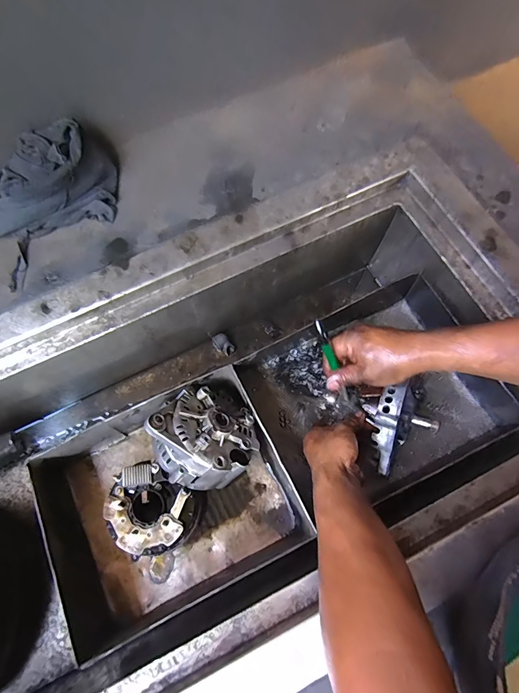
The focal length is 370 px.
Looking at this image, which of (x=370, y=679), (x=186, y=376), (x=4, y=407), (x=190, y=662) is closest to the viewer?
(x=370, y=679)

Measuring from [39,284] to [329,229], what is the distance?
42.3cm

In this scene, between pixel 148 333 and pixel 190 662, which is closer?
pixel 190 662

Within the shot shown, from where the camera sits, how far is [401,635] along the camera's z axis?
11.23 inches

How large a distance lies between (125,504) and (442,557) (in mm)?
397

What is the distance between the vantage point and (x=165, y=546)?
49.1cm

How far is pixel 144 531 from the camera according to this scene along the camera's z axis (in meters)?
0.49

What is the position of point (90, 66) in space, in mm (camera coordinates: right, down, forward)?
(-221, -363, 488)

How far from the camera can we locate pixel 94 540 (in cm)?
56.2

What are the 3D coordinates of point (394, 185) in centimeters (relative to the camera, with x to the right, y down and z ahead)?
(20.8, -24.8, 59.8)

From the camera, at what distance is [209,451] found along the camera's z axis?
490 millimetres

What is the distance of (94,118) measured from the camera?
529 millimetres

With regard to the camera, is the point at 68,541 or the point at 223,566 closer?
the point at 68,541

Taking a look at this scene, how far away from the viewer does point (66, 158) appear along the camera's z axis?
479mm

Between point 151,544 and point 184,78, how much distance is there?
65.8cm

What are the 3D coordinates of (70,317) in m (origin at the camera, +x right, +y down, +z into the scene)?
(-0.254, -0.039, 0.491)

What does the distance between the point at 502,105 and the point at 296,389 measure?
740 millimetres

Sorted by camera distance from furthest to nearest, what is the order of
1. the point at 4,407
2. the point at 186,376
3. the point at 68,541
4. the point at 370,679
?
the point at 186,376 → the point at 4,407 → the point at 68,541 → the point at 370,679

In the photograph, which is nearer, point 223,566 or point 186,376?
point 223,566

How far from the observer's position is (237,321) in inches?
26.82

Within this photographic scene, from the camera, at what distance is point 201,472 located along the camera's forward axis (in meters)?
0.49

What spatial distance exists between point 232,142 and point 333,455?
1.586 ft
